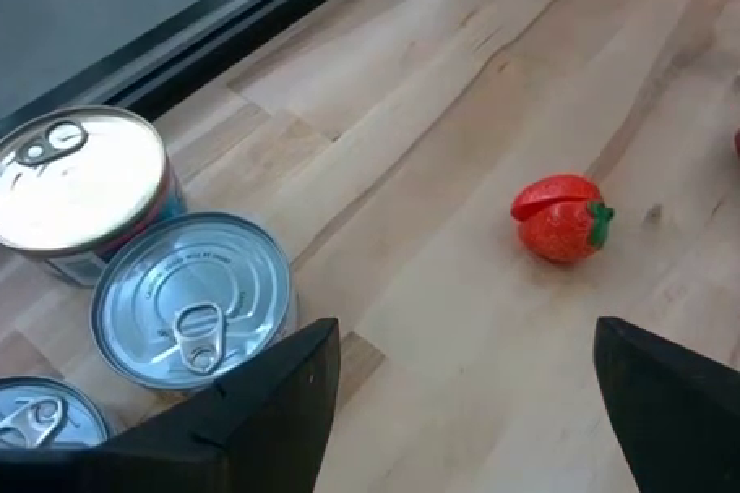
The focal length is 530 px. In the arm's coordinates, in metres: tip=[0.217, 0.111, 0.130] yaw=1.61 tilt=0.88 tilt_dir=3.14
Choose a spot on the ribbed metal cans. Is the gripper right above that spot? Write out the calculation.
Ribbed metal cans: pixel (192, 305)
Where the gripper would land: (432, 453)
Gap right in the image ≈ -0.107 m
Gap up in the image ≈ 0.054 m
Image right, in the arm's axes = (cos(yaw), sin(yaw)) = (cos(1.61), sin(1.61)) = (-0.039, 0.999)
Image up, in the arm's axes = (-sin(yaw), cos(yaw)) = (-0.999, -0.039)
Move = gap right · image right + gap up · image up = -0.107 · (-0.039, 0.999) + 0.054 · (-0.999, -0.039) = (-0.050, -0.109) m
Goal = tip + move = (0.217, 0.111) + (-0.050, -0.109) = (0.167, 0.002) m
Length of the move = √((-0.050)² + (-0.109)²) = 0.120 m
Lined up (within 0.02 m)? 0.120 ≥ 0.02, so no
